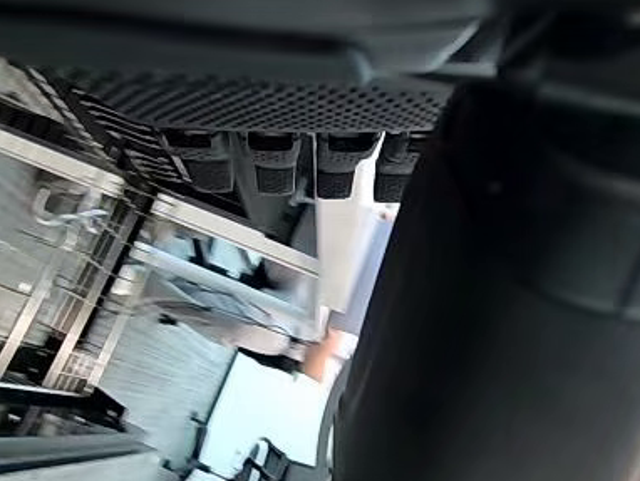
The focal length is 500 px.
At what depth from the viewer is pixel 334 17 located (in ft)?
0.160

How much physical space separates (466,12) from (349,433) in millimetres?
47

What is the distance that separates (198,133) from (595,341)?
96mm

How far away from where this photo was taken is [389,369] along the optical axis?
5.4cm

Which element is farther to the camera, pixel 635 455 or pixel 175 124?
pixel 175 124

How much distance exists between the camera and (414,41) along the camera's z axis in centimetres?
5.1

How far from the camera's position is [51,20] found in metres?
0.050

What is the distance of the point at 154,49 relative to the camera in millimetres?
54

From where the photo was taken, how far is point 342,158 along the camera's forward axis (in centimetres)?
13.1

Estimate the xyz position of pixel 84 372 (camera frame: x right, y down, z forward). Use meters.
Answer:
(-0.297, 0.168, 0.620)

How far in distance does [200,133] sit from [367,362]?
78 millimetres

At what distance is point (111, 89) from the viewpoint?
3.02 inches

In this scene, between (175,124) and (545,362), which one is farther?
(175,124)

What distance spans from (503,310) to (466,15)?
0.090 ft

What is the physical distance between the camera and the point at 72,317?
0.626m

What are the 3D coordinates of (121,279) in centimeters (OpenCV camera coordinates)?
(-26.9, 5.3, 67.5)

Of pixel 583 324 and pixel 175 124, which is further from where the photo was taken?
pixel 175 124

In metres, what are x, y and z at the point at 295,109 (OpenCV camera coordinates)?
(-0.004, -0.020, 0.078)

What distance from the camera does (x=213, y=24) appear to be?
50 mm
